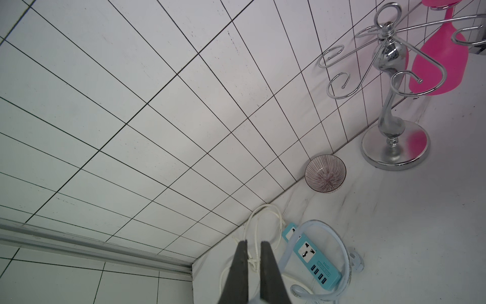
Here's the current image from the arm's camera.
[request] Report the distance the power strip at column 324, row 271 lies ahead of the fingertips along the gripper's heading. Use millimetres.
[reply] 166
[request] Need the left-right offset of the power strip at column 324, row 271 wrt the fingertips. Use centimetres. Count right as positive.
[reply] +16.3
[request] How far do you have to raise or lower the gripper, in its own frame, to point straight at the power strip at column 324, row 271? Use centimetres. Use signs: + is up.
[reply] -30.5
